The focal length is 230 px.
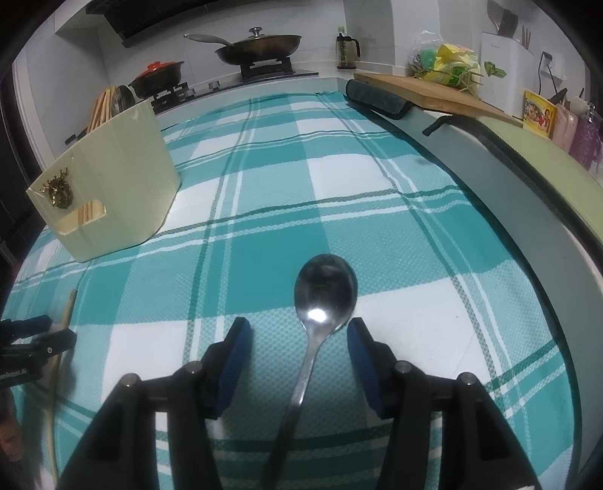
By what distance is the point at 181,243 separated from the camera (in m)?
0.184

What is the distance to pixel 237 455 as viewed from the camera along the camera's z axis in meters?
0.082

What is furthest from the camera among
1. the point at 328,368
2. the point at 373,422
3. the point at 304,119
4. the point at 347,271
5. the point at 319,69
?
the point at 319,69

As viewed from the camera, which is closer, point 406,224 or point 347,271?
point 347,271

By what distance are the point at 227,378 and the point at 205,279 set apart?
91 millimetres

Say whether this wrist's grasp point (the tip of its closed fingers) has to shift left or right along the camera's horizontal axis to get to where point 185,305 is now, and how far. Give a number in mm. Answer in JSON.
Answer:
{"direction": "left", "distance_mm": 77}

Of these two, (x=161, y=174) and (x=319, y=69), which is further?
(x=319, y=69)

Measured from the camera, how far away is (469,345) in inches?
3.94

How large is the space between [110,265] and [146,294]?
0.080m

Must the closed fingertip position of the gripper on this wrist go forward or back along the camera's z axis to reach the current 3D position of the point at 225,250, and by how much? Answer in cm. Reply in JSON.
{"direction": "forward", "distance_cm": 4.3}

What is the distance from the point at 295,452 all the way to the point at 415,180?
0.243 metres

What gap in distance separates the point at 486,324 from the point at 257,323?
0.470 feet

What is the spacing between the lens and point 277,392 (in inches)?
4.07

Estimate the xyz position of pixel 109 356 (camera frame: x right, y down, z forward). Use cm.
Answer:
(-14.1, 7.1, 11.9)

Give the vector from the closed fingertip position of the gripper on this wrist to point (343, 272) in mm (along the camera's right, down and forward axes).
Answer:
(25, -30, 1)

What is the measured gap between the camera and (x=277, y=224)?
7.18 inches

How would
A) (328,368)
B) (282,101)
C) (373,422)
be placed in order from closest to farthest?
(373,422) → (328,368) → (282,101)

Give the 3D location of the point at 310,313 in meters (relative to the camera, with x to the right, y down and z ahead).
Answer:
(0.007, 0.028, 0.123)

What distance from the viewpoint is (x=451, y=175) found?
0.652ft

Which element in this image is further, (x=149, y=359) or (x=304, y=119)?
(x=304, y=119)

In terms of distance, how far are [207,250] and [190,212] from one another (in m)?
0.066

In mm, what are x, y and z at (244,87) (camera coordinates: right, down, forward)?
(-145, -474, 491)

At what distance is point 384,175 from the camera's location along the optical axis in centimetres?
21.2

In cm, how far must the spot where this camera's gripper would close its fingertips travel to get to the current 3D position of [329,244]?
6.2

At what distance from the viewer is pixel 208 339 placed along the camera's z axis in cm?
12.6

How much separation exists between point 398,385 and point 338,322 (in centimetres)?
5.4

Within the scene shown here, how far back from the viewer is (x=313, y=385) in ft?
0.341
